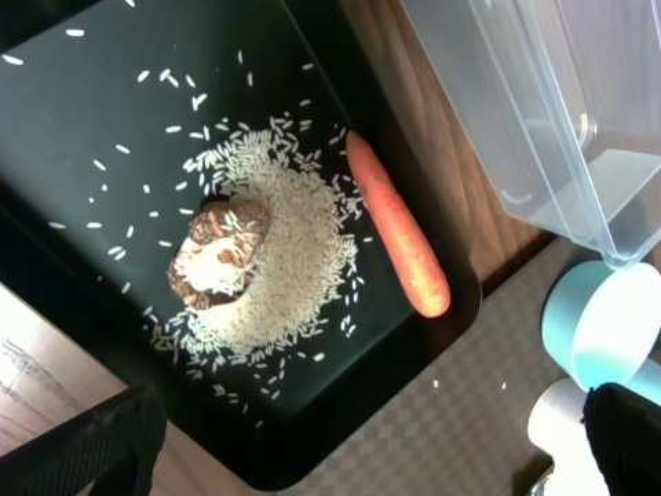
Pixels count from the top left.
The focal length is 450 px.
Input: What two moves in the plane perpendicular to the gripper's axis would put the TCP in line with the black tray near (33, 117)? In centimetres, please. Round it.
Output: 15 cm left, then 4 cm up.
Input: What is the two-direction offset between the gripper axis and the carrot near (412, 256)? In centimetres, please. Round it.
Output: 2 cm right, then 6 cm down.
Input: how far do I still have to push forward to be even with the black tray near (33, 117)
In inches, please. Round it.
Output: 5 in.
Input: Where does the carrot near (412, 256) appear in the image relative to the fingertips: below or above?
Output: Above.
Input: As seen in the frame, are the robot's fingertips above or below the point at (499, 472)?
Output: Above.
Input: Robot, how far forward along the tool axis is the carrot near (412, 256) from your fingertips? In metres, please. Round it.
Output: 0.18 m.
